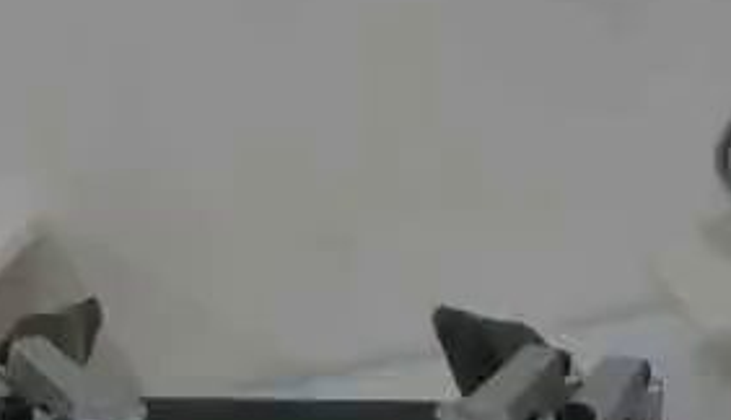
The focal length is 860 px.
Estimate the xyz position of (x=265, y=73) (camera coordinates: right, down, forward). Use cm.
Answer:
(-8.3, -11.3, 70.0)

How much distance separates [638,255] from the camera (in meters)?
0.734

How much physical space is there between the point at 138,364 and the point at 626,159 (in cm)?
46.2

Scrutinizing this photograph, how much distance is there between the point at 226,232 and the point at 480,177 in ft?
0.723

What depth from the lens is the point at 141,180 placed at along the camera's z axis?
73.7 cm

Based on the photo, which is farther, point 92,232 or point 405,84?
point 92,232

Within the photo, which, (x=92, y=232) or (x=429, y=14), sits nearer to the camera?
(x=429, y=14)

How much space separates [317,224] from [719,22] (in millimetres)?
346

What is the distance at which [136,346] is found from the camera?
792 mm

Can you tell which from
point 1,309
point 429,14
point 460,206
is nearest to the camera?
point 429,14

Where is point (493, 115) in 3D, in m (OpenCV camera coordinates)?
(0.100, -0.077, 0.702)

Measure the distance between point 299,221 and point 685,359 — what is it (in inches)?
12.06

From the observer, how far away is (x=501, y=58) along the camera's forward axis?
0.687 metres

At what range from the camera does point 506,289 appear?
29.56 inches

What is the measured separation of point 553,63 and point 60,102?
0.412 m

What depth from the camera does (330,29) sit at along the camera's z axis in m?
0.685

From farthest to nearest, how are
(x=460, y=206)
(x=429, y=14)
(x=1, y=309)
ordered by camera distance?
1. (x=1, y=309)
2. (x=460, y=206)
3. (x=429, y=14)

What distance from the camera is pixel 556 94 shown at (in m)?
0.694

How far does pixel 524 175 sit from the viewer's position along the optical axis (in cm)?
71.8

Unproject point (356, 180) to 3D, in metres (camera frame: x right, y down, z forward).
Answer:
(-0.010, -0.026, 0.727)

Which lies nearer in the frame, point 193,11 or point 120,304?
point 193,11

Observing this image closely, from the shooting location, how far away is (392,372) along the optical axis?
76.0 cm

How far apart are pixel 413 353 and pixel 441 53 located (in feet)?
0.860
